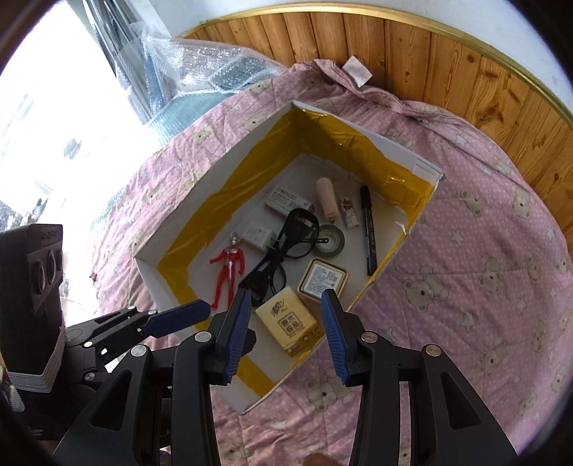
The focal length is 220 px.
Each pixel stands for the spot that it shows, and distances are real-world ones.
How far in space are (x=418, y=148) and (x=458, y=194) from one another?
10.6cm

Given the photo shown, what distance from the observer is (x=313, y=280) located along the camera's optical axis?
0.244 m

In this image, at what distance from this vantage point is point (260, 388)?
20.1cm

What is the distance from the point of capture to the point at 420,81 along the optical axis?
27.4 cm

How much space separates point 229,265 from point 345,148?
236 mm

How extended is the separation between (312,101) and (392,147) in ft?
0.962

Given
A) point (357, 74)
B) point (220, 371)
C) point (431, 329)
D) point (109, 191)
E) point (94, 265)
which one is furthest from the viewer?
point (109, 191)

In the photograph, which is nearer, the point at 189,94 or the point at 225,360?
the point at 225,360

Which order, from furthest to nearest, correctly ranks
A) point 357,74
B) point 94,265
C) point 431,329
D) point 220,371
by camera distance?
point 94,265, point 357,74, point 431,329, point 220,371

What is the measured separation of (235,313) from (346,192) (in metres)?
0.280

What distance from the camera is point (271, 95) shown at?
43.5 centimetres

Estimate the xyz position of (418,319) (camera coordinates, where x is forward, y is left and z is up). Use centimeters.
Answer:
(23.6, -17.6, -10.7)

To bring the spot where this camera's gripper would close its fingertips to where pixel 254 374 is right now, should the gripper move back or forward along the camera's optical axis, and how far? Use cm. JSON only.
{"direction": "forward", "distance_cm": 9.5}

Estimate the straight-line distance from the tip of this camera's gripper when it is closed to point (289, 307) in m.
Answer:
0.134

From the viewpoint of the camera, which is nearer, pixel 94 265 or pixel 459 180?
pixel 459 180

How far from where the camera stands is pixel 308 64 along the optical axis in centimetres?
41.0

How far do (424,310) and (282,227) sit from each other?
23.8 cm

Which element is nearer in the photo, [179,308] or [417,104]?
[179,308]

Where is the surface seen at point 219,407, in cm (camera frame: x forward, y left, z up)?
(24.6, 9.5, -25.2)

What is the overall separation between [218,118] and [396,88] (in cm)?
40.3

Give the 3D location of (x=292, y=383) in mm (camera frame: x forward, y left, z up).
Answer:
(245, -12, -192)

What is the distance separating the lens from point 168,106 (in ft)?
2.242

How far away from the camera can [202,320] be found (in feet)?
0.541

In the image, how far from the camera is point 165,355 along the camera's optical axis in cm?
6.9

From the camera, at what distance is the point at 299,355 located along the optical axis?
250 mm

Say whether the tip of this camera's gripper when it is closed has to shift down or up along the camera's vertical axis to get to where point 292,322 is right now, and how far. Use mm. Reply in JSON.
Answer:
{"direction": "down", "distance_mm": 64}

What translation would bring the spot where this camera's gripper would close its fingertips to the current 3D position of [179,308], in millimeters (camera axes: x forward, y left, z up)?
(23, 82, -19)
